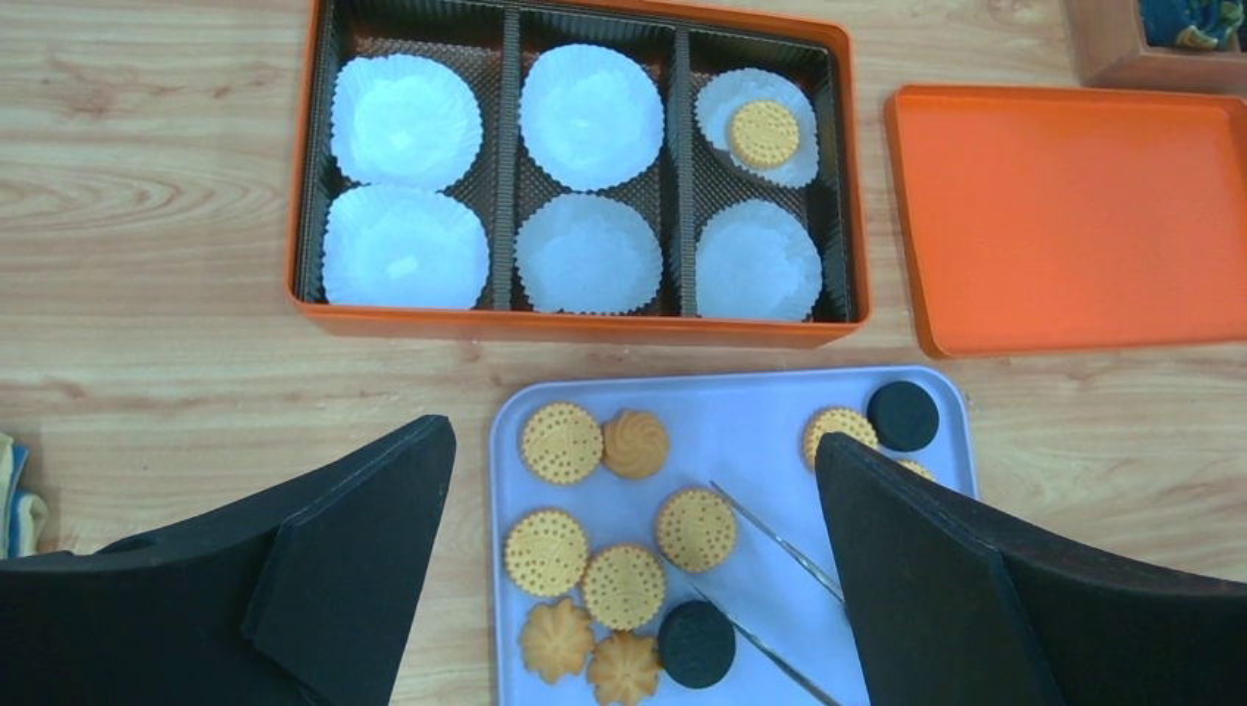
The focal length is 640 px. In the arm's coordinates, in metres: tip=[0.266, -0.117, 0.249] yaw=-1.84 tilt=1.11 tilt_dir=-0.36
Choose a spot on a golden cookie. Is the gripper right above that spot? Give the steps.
Golden cookie: at (547, 543)
Going straight down, the gripper lands at: (565, 476)
Error right in the picture ~ -0.007 m
Error up in the picture ~ -0.037 m
Picture right, in the arm's axes = (cos(yaw), sin(yaw)) = (cos(-1.84), sin(-1.84)) = (-0.266, -0.964)
Picture up, in the arm's axes = (-sin(yaw), cos(yaw)) = (0.964, -0.266)
Move = error right * picture right + error up * picture up = -0.007 * (-0.266, -0.964) + (-0.037) * (0.964, -0.266) = (-0.034, 0.017) m
Target = tip + move = (0.266, -0.117) + (-0.034, 0.017) = (0.232, -0.100) m
Length of the move = sqrt((-0.034)**2 + 0.017**2) = 0.038 m
Lined up (within 0.02 m)? 0.038 >= 0.02, so no
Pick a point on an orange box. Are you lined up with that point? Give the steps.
Orange box: at (690, 43)
Going straight down, the gripper lands at: (565, 476)
Error right in the picture ~ 0.064 m
Error up in the picture ~ 0.270 m
Picture right, in the arm's axes = (cos(yaw), sin(yaw)) = (cos(-1.84), sin(-1.84)) = (-0.266, -0.964)
Picture up, in the arm's axes = (-sin(yaw), cos(yaw)) = (0.964, -0.266)
Move = error right * picture right + error up * picture up = 0.064 * (-0.266, -0.964) + 0.270 * (0.964, -0.266) = (0.243, -0.134) m
Target = tip + move = (0.266, -0.117) + (0.243, -0.134) = (0.509, -0.251) m
Length of the move = sqrt(0.243**2 + (-0.134)**2) = 0.277 m
Lined up (within 0.02 m)? 0.277 >= 0.02, so no
